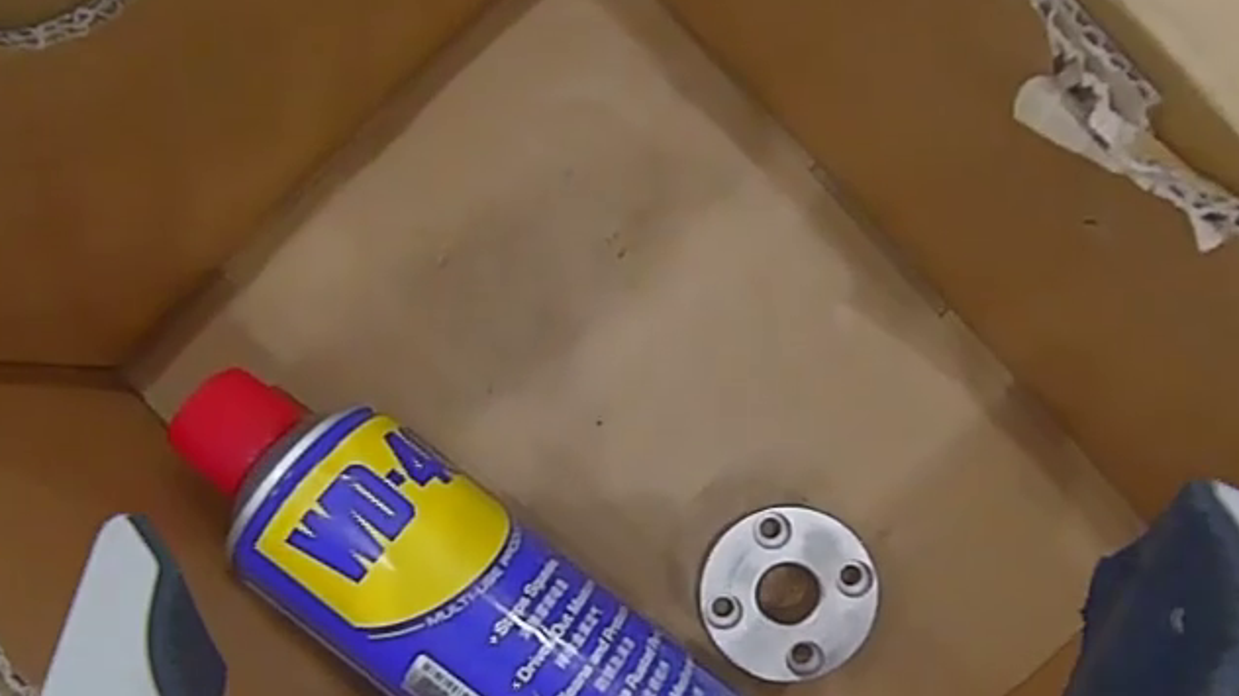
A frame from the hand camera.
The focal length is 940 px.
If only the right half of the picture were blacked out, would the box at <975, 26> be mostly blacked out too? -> Yes.
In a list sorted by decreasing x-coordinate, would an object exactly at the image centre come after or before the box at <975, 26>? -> After.
